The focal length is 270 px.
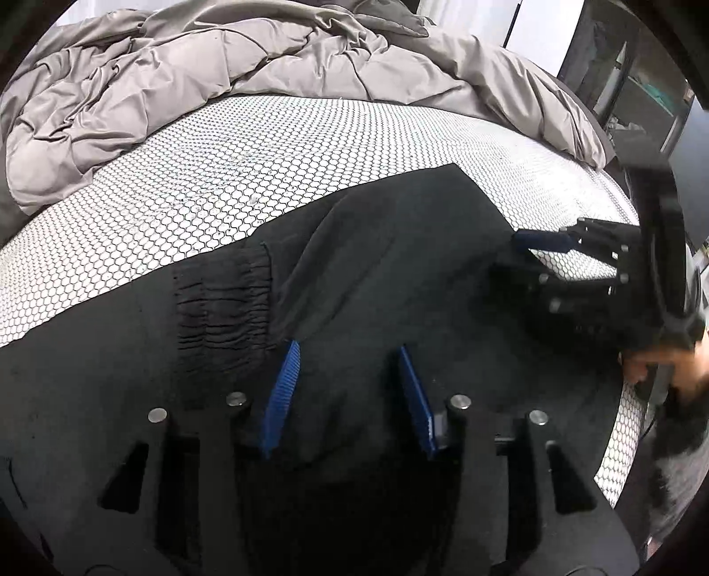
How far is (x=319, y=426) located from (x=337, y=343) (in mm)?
46

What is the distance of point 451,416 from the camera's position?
75 millimetres

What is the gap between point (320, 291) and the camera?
16.2 cm

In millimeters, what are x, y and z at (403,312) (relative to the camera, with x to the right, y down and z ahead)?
(34, 16, 163)

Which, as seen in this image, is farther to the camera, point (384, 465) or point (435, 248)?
point (435, 248)

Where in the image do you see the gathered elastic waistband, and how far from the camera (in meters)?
(222, 310), 0.146 meters

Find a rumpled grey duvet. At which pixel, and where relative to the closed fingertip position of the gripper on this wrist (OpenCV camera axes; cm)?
(222, 75), offset (-19.1, -35.7, 16.8)

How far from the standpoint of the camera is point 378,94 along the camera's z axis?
0.395 m

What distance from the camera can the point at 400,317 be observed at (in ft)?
0.527

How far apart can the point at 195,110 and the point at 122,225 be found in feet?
0.828

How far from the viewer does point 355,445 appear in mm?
117

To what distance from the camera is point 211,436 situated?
65mm

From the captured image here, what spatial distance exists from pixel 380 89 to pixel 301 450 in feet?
1.683

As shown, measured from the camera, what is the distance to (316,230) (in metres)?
0.181

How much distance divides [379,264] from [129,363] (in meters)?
0.171

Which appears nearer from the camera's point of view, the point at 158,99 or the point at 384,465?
the point at 384,465

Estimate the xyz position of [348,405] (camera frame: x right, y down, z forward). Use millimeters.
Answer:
(1, 60, 128)

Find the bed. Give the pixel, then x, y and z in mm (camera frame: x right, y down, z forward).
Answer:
(222, 177), at (-121, -105, 235)

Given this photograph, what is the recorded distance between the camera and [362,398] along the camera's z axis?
5.14 inches

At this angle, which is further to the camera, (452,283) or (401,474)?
(452,283)
